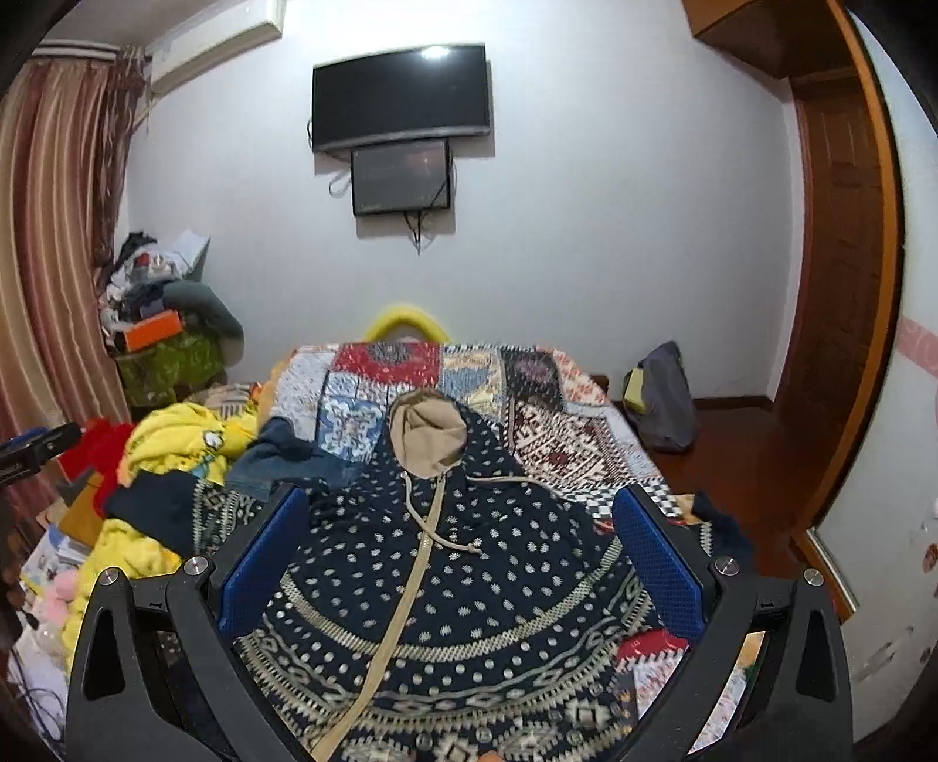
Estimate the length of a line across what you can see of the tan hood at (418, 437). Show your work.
Physical size ≈ 12.5 cm
Endpoints: (393, 450), (460, 416)
Size in pixels = √((460 - 393)² + (450 - 416)²) = 75 px
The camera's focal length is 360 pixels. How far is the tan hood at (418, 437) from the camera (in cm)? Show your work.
Depth = focal length × physical size / size in pixels = 360 × 12.5 / 75 = 60.0 cm
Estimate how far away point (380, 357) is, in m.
0.822
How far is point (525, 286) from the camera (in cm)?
145.1
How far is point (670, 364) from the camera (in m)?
1.363
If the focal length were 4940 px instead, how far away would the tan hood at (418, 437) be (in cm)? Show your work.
Depth = focal length × physical size / size in pixels = 4940 × 12.5 / 75 = 823.3 cm
